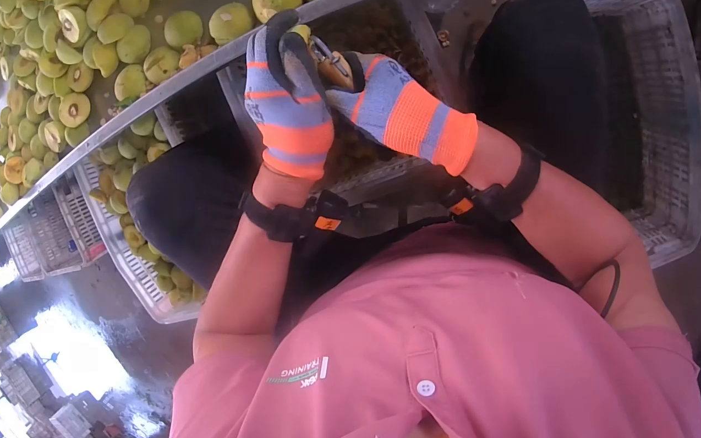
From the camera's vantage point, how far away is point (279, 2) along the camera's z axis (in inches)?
12.41

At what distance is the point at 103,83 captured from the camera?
1.408ft

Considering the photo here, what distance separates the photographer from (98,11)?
0.304 meters

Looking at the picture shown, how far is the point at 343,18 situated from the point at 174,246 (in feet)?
1.886

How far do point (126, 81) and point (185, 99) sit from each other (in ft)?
0.722

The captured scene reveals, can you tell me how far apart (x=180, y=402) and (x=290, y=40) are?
0.336 metres

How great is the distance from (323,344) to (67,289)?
6.336 feet

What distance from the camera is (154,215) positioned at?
0.342 m

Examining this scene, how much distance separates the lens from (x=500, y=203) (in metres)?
0.270

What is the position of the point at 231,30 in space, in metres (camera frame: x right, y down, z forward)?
(-0.135, -0.225, 0.339)

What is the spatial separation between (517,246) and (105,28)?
2.013 feet

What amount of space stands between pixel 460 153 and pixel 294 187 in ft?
0.501

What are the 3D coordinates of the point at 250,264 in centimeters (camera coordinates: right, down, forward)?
(-9.9, 4.7, 32.8)

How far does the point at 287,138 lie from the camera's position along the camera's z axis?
28.7 cm

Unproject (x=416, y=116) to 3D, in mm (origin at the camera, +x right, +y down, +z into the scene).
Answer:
(52, -78, 249)

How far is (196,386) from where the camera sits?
262 mm

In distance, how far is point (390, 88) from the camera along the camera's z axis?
253 mm

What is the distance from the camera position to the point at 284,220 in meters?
0.313
